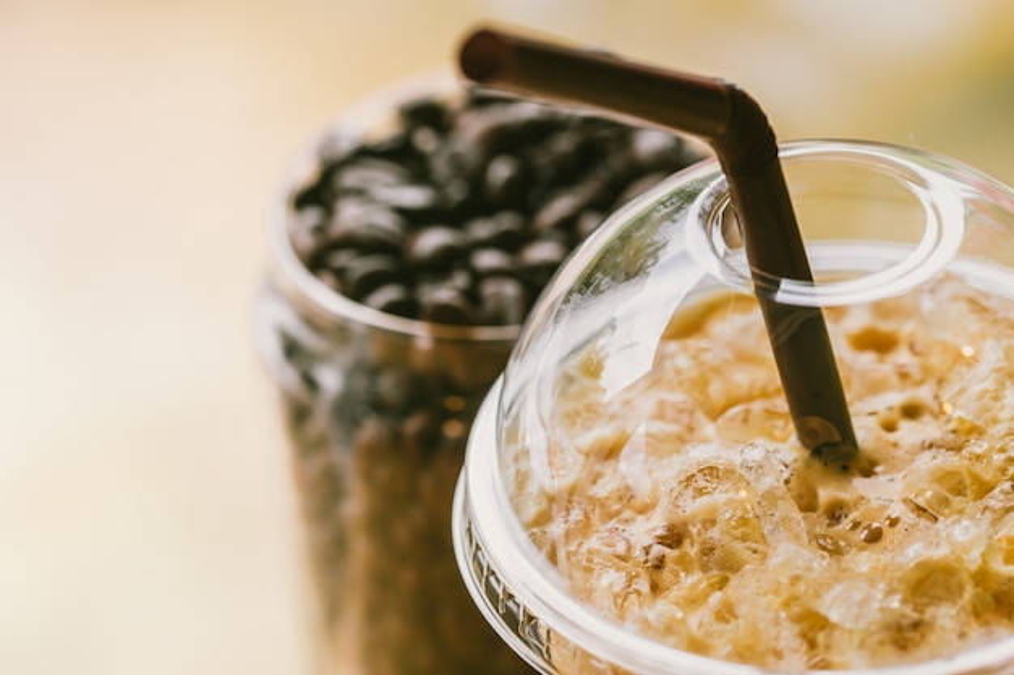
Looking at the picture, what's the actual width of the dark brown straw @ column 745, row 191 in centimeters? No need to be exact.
1 centimeter
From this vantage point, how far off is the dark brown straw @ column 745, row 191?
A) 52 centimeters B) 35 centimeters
B
